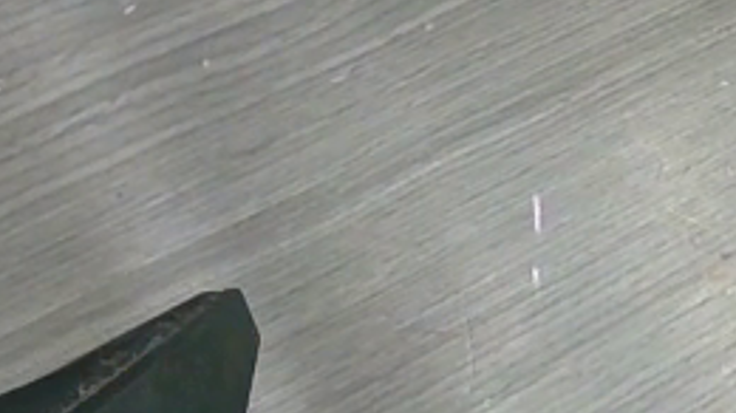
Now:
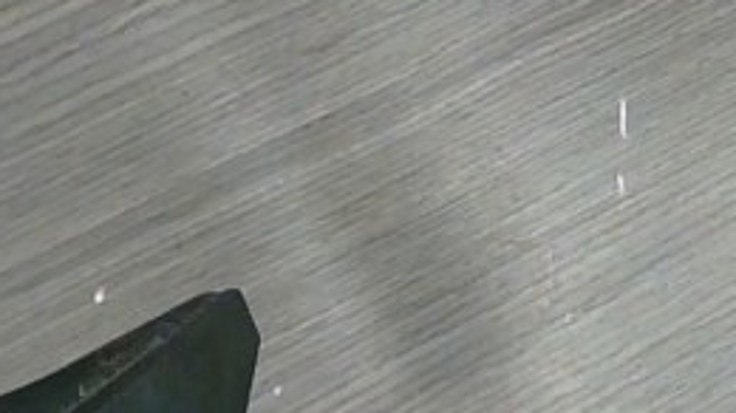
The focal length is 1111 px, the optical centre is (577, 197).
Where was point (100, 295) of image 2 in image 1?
hidden
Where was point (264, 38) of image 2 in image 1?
[197, 142]
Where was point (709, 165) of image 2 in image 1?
[618, 257]
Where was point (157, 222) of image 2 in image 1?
[91, 317]
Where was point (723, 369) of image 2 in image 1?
out of view
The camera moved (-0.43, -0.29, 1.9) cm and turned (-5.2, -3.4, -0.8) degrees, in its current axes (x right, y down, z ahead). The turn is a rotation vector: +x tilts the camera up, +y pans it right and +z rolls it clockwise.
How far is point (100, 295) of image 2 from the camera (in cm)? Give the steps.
Match in image 1: hidden, so can't triangulate
Depth ≈ 24.8 cm
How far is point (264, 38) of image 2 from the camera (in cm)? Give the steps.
Match in image 1: (197, 142)
Lens distortion: small
With the camera's turn undone = (197, 142) rotated by (5.2, 3.4, 0.8) degrees = (268, 37)
Shift in x = 268 - 264 = 4 px, too small to triangulate
Depth ≈ 25.7 cm
